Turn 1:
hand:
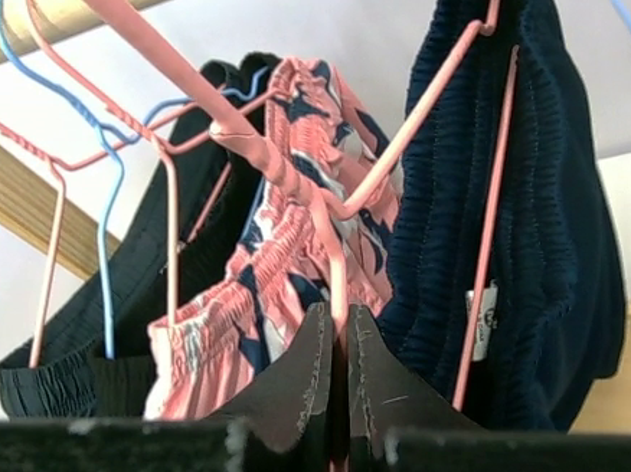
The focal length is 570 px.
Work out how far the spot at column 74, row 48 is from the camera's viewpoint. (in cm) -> about 70.2 cm
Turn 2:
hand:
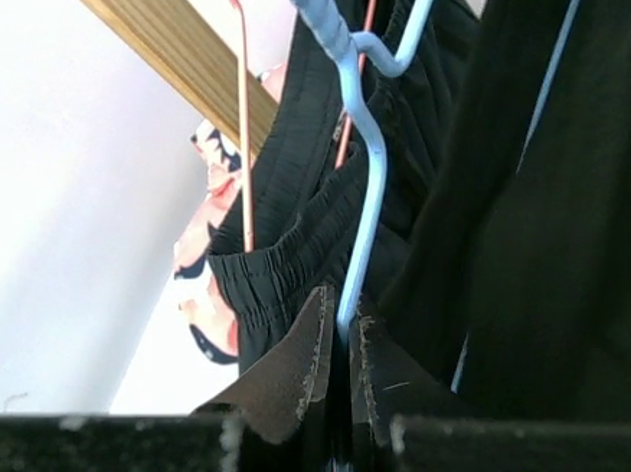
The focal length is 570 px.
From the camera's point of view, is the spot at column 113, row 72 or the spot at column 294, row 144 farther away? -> the spot at column 113, row 72
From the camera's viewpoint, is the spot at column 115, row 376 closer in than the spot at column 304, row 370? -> no
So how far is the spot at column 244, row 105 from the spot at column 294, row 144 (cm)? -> about 7.6 cm
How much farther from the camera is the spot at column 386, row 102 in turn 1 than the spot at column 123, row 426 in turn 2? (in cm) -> 65.8 cm
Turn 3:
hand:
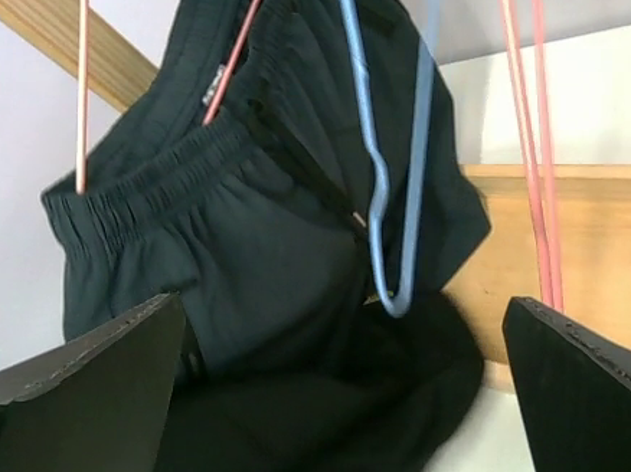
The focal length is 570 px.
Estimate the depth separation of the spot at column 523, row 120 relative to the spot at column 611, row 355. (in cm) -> about 62.6 cm
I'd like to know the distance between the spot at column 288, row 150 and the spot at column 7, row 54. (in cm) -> about 68.2 cm
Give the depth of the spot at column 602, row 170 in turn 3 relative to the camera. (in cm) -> about 59.8 cm
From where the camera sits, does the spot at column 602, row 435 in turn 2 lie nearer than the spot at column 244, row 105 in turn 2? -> yes
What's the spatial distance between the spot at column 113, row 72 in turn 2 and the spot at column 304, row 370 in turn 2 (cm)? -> about 90.9 cm
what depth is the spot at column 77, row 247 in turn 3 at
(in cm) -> about 35.1 cm
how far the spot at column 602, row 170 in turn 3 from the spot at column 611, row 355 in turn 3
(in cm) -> about 57.0 cm
